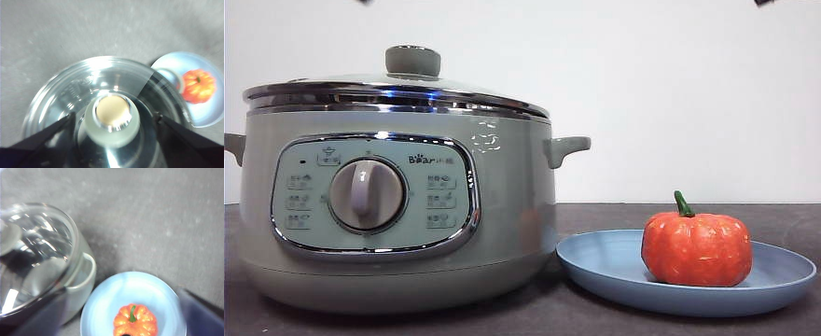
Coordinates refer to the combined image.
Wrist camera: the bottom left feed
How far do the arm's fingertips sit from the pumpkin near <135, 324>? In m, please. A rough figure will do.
0.18 metres
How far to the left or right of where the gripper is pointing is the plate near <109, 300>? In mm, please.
29 millimetres left
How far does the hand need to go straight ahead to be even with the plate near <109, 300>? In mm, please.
195 millimetres
